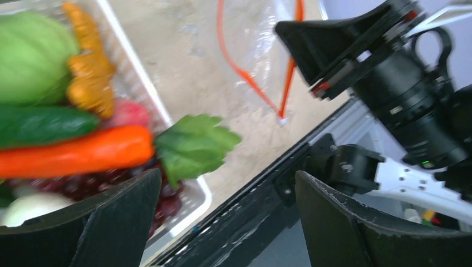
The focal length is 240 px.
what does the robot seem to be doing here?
probably picking vegetables from a bin
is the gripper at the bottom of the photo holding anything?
no, its dark fingers are apart with nothing between them.
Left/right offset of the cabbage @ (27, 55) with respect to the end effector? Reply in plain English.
I'd say 17.7 centimetres left.
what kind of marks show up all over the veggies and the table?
there are lots of little purplish specks scattered over them.
